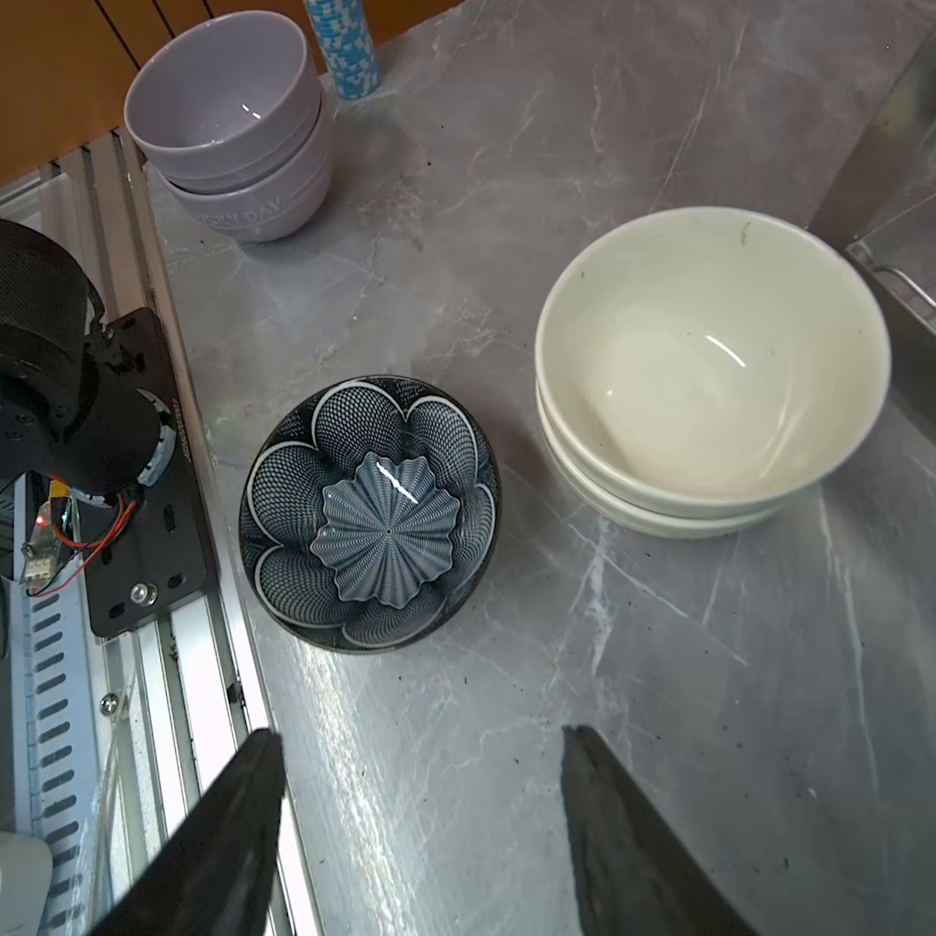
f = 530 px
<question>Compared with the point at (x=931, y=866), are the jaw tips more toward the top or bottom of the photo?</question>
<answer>Top.</answer>
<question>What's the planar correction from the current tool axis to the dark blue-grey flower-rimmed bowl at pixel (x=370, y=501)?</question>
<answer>0.029 m left, then 0.051 m down.</answer>
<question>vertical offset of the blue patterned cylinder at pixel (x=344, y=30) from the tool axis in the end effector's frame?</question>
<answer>0.175 m up.</answer>
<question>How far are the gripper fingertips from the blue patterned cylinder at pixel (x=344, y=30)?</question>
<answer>0.441 m.</answer>
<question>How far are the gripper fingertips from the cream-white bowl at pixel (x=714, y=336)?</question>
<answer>0.215 m.</answer>
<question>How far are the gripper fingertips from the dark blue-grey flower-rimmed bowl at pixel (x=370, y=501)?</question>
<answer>0.177 m.</answer>
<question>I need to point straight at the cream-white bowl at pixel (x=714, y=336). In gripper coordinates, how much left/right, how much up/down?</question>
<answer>0.128 m right, then 0.028 m up.</answer>
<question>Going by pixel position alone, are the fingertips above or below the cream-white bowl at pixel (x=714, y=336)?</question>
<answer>Below.</answer>
